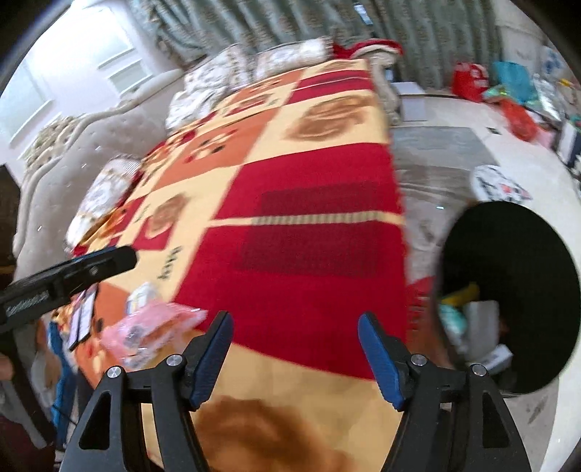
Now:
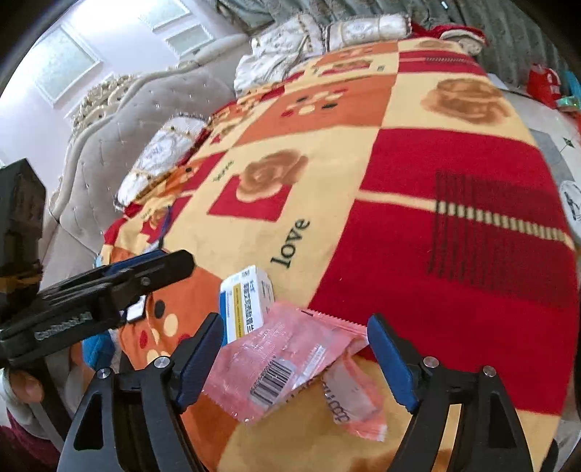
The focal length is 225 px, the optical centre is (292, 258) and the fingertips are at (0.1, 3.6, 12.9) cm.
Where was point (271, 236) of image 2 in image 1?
[160, 260]
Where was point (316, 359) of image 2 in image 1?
[163, 336]
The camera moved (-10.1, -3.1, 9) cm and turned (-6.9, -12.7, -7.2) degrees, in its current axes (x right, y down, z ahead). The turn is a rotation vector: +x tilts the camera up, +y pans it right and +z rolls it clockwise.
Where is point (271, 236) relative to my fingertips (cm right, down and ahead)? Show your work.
Same point in image 1: (160, 260)
Lens distortion: too large to triangulate
Estimated depth ~ 23.6 cm
Right of the camera = (x - centre x) * depth / focal length = (271 - 292) * 23.6 / 225 = -2.2 cm
Down from the camera = (y - centre y) * depth / focal length = (236 - 258) * 23.6 / 225 = -2.3 cm
Offset = (right, down, depth) - fingertips = (-2.2, -2.3, 23.6) - (0.1, 3.6, 12.9) = (-2.3, -5.9, 10.7) cm
Would closing now pinch that exact spot? no
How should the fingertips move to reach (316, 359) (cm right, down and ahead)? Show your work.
Same point in image 1: (163, 336)
Lens distortion: too large to triangulate
Estimated depth ~ 11.2 cm
Right of the camera ~ 1.3 cm
Down from the camera ~ 5.4 cm
Offset = (right, down, depth) - fingertips = (1.3, 5.4, 11.2) - (0.1, 3.6, 12.9) = (1.2, 1.8, -1.7) cm
Would closing now pinch that exact spot? maybe
